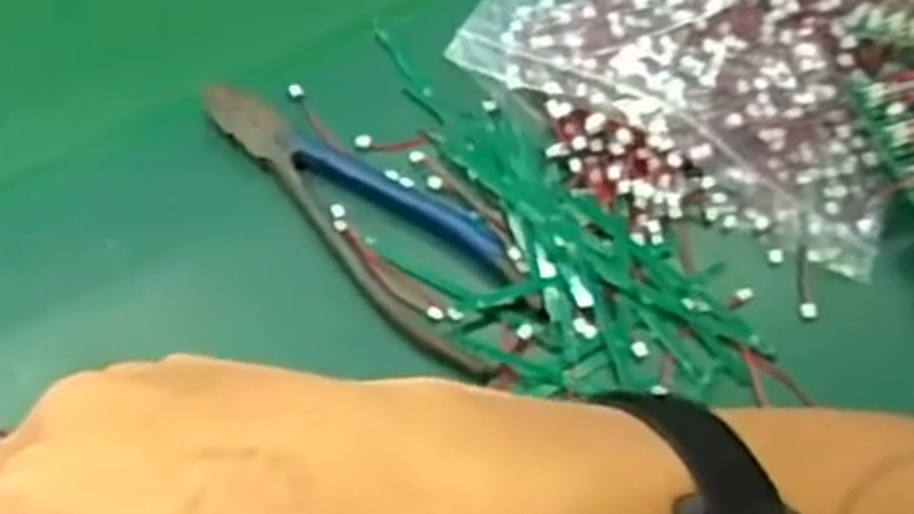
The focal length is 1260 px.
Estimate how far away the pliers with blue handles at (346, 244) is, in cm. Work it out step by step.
Endpoints: (219, 86), (509, 375)
Physical span ~ 14.8 cm
Span in the image = sqrt((509 - 219)**2 + (375 - 86)**2) = 409 px
Depth = focal length * physical span / span in the image = 1260 * 14.8 / 409 = 45.6 cm
